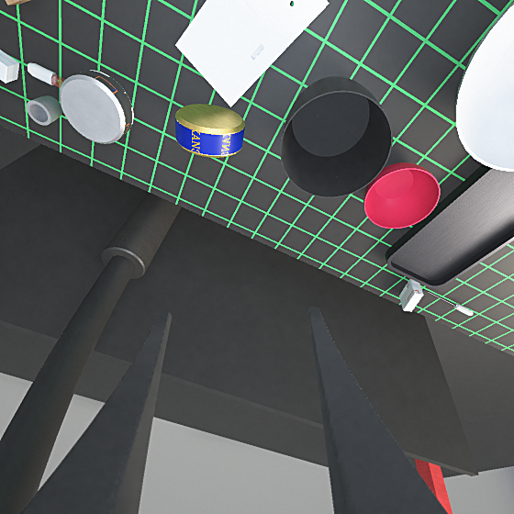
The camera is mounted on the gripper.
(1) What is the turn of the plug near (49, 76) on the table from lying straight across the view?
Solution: 25°
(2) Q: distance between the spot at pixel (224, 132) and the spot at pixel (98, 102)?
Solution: 18 centimeters
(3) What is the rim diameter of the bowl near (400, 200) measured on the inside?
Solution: 9 centimeters
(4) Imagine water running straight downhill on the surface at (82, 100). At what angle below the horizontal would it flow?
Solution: 0°
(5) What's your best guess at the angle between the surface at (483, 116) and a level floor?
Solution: 41°
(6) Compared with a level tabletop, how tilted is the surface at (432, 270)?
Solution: 0°
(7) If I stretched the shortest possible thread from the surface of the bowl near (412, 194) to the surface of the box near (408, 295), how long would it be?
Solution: 17 centimeters
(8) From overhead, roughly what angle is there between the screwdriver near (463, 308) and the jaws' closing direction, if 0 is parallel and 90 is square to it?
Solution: 29°
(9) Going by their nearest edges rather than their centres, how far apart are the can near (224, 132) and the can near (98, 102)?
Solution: 7 centimeters
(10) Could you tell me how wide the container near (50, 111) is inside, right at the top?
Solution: 2 centimeters
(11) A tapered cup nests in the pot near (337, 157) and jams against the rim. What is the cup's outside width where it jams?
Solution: 11 centimeters
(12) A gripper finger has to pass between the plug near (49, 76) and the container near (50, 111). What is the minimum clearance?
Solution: 2 centimeters
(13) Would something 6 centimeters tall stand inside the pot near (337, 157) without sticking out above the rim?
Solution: yes
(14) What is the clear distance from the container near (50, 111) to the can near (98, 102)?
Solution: 2 centimeters
